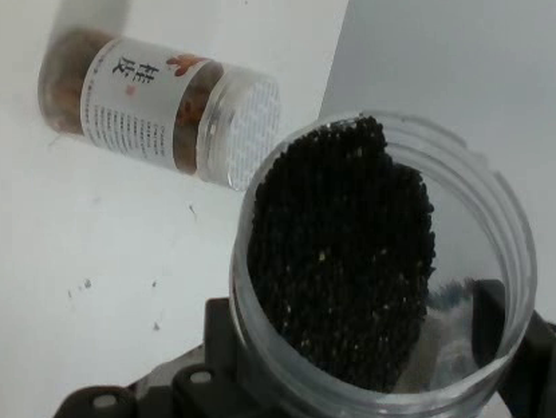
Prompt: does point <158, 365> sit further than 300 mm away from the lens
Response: Yes

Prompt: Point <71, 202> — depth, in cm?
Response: From the viewpoint of this photo, point <71, 202> is 49.9 cm away.

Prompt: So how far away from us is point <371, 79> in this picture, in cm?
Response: Along the camera's viewing axis, point <371, 79> is 113.8 cm out.

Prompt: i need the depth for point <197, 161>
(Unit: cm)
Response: Along the camera's viewing axis, point <197, 161> is 41.3 cm out.

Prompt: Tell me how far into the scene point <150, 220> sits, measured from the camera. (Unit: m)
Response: The estimated depth of point <150, 220> from the camera is 0.601 m.

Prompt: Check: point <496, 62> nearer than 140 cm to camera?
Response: Yes

